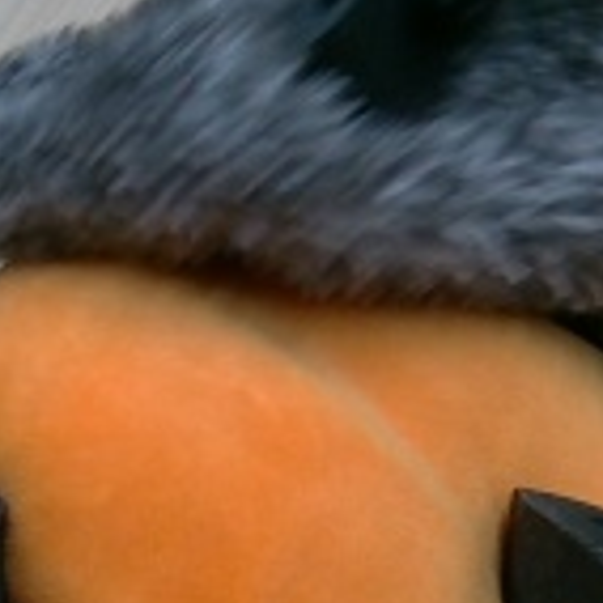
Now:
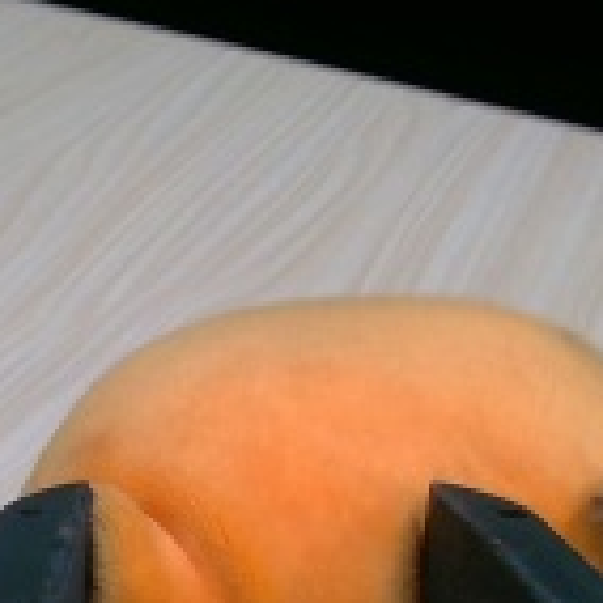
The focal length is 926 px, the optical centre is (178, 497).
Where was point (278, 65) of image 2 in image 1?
out of view
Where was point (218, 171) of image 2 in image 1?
hidden
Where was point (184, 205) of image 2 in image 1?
hidden
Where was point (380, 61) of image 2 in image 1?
out of view
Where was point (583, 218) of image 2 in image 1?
hidden
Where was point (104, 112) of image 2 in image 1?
out of view
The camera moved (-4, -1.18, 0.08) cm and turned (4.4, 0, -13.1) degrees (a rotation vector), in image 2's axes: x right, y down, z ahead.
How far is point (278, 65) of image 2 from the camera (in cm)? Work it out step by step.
In image 1: out of view, so can't triangulate
Depth by eye: about 47.4 cm
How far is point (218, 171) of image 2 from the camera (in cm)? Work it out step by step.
In image 1: hidden, so can't triangulate
Depth by eye: about 38.2 cm
